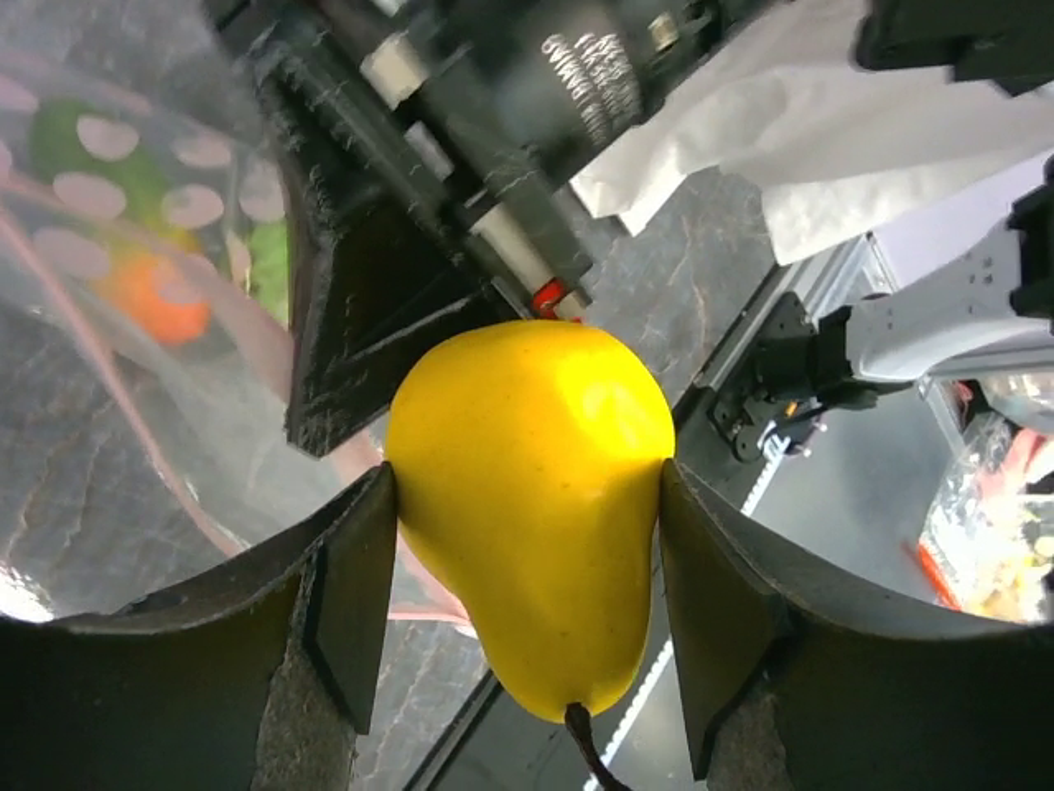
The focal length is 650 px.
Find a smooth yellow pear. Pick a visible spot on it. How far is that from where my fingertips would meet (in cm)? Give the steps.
Where the fingertips would meet: pixel (529, 478), depth ≈ 14.9 cm
Smooth yellow pear: pixel (532, 427), depth ≈ 12.5 cm
Forward = object depth − fingertip depth = 12.5 − 14.9 = -2.4 cm
Right of the fingertips ≈ 0.1 cm
Down from the fingertips ≈ -1.3 cm
Total distance = √(forward² + right² + down²) = √((-2.4)² + 0.1² + (-1.3)²) = 2.7 cm
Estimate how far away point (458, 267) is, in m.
0.16
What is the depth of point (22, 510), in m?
0.32
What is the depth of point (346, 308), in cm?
16.8
